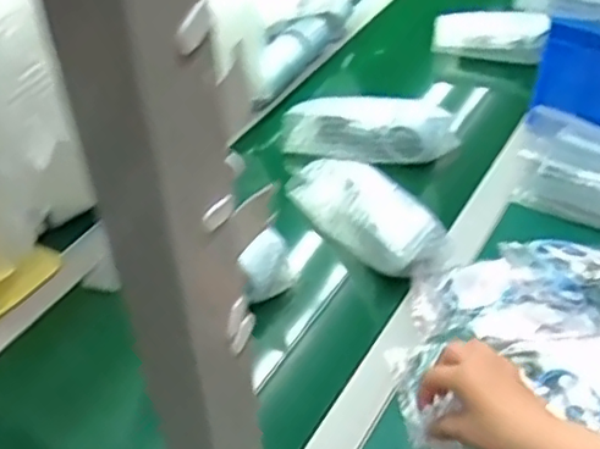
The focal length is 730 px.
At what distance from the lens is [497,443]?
505 mm

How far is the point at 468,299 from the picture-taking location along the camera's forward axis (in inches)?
28.96

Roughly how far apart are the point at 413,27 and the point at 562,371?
2.029 feet

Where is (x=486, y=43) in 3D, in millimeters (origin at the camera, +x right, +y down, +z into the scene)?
(268, -260, 1039)

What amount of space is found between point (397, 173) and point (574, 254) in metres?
0.24

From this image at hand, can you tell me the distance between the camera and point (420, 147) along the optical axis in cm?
88.2

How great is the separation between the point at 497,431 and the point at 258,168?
1.880ft

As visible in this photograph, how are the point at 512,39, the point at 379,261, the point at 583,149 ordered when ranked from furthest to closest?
1. the point at 512,39
2. the point at 583,149
3. the point at 379,261

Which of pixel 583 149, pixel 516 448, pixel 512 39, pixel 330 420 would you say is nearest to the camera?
pixel 516 448

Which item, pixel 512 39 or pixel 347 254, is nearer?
pixel 347 254

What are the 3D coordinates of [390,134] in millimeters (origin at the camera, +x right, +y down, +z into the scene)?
(110, -110, 891)

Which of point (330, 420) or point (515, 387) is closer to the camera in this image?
point (515, 387)

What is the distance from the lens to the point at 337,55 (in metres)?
1.15

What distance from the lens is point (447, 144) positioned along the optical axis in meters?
0.89

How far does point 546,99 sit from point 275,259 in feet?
1.40

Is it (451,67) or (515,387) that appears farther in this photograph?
(451,67)

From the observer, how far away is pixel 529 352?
0.67 meters

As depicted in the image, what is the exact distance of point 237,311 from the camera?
33.2cm

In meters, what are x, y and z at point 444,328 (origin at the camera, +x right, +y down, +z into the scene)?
(0.143, 0.104, 0.722)

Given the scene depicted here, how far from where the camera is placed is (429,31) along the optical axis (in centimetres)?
109.0

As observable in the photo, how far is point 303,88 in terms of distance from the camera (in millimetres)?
1179

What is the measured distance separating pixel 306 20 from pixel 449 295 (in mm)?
500

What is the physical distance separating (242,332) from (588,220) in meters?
0.59
